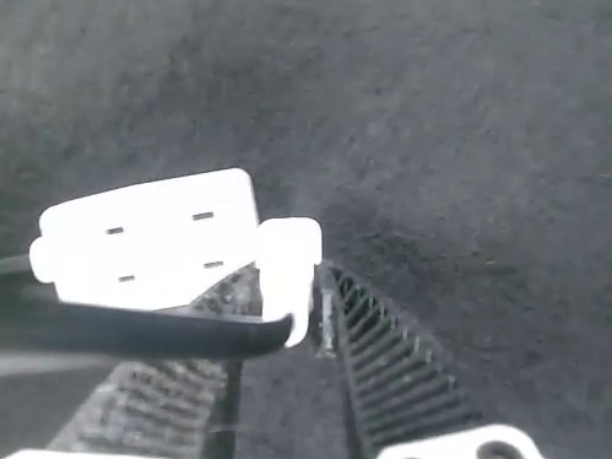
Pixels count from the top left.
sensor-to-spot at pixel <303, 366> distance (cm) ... 15.7
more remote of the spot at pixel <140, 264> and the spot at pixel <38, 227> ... spot at pixel <38, 227>
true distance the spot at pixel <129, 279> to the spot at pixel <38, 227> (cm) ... 4.2
